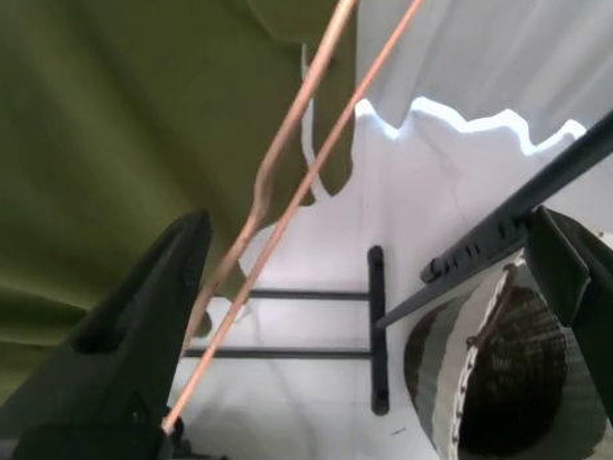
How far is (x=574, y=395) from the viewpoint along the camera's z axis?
2.678 ft

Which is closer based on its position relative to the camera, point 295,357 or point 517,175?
point 295,357

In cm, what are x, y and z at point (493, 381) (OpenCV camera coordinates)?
(44.5, 36.0, 98.4)

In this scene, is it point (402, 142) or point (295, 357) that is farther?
point (402, 142)

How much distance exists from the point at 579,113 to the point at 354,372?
3.039 feet

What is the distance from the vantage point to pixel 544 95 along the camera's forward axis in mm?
1107

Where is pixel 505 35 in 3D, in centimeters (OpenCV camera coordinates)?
(44.5, -43.6, 92.2)

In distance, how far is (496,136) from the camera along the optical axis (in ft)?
4.068

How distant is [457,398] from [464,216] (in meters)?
0.679

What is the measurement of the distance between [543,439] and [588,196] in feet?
2.404

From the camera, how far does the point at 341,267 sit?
1.098 metres

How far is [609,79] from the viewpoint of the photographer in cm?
97.1

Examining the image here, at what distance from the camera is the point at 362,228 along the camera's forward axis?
1.134 meters

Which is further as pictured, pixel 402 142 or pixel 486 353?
pixel 402 142

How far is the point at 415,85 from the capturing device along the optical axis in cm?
103.7

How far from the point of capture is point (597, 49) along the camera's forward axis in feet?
2.980

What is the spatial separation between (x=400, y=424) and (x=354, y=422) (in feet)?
0.357

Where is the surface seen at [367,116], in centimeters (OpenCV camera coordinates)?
(18.1, -33.0, 124.1)

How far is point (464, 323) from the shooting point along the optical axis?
0.673 m

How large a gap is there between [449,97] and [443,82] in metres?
0.072

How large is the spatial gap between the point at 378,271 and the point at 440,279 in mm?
501
